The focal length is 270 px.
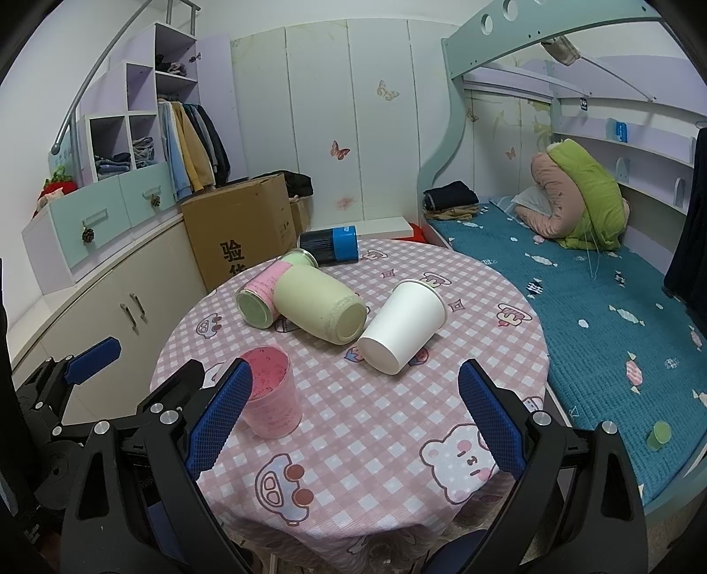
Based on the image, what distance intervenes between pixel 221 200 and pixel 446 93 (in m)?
1.50

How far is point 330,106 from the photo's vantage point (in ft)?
4.68

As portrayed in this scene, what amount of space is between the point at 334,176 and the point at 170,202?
101.7cm

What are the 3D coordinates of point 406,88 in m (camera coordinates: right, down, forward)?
(0.340, -1.249, 1.367)

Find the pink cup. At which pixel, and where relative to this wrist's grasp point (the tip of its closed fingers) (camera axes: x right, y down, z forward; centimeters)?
(269, 392), offset (-6.3, 4.3, 5.8)

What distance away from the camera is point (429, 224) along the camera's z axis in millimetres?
1566

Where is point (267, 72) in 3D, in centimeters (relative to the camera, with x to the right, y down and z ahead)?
(-53.9, -136.6, 127.4)

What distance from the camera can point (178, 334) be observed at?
0.38 m

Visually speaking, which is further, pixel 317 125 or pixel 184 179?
pixel 317 125

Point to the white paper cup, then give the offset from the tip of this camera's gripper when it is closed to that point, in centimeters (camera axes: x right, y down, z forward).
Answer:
[402, 326], offset (4.7, 0.2, 13.3)

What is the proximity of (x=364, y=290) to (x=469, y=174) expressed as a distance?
5.365 feet

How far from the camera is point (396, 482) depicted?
0.17 metres

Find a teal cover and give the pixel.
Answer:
(597, 318)

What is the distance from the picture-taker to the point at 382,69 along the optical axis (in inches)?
51.28

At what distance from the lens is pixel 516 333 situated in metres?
0.29

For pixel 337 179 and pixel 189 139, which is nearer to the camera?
pixel 189 139

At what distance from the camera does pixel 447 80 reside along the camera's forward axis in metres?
1.31

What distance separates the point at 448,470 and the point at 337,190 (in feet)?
5.67

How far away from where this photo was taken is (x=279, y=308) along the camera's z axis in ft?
1.13

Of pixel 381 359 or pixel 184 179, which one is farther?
pixel 184 179
